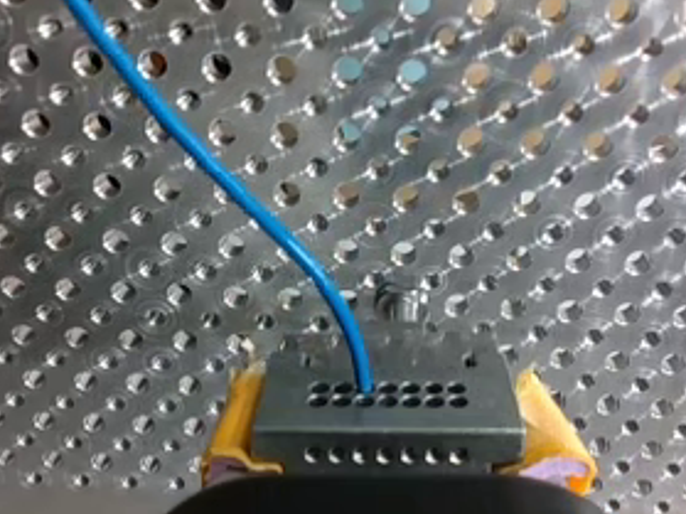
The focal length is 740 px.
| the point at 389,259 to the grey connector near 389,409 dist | 139 millimeters |
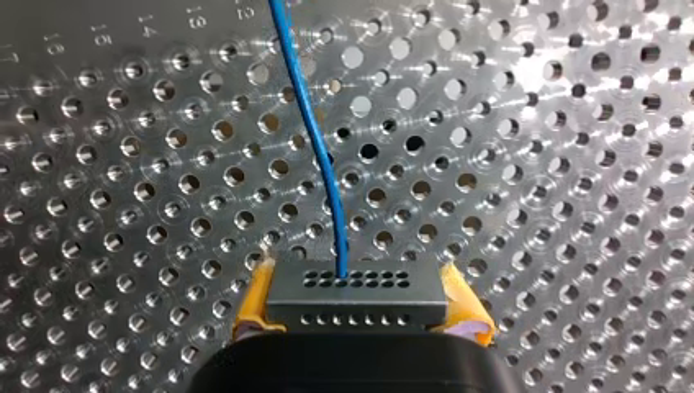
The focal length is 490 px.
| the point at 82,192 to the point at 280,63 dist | 104 millimeters |
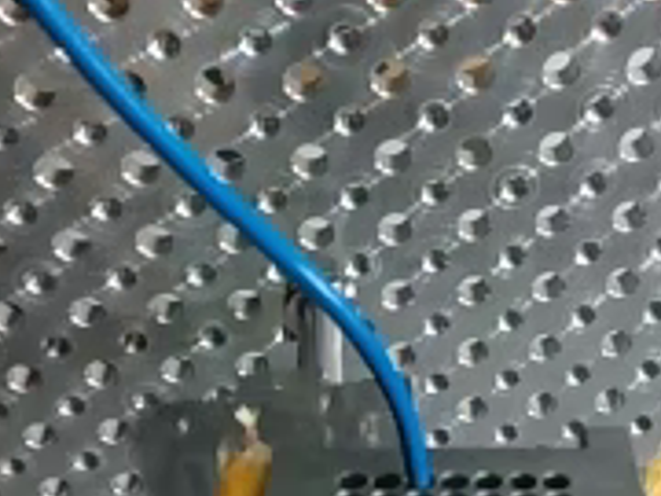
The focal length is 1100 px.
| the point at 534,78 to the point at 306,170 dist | 59 millimeters |
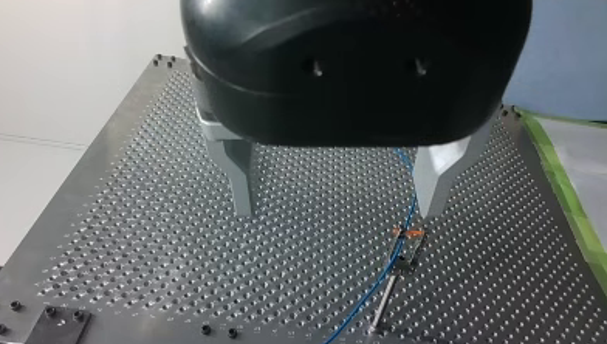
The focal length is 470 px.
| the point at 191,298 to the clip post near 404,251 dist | 260 millimeters |
